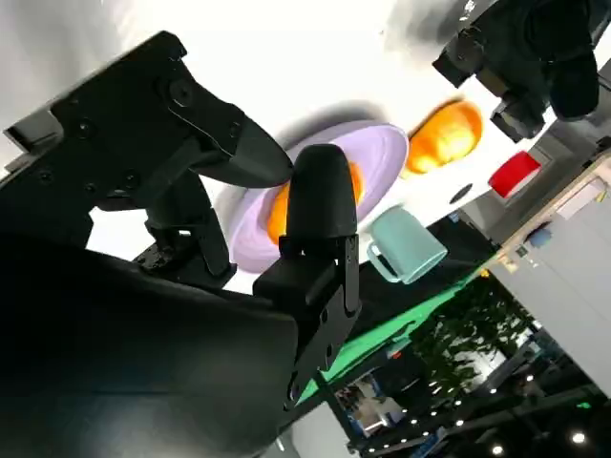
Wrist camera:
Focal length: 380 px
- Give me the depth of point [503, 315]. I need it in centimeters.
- Approx. 411.2 centimeters
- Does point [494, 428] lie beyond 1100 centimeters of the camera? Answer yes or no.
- No
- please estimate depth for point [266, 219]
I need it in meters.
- Approx. 0.343 meters
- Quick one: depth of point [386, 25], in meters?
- Approx. 0.243 meters
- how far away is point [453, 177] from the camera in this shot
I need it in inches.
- Approx. 24.1 inches
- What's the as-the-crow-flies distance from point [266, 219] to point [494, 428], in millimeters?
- Approx. 5257 millimeters
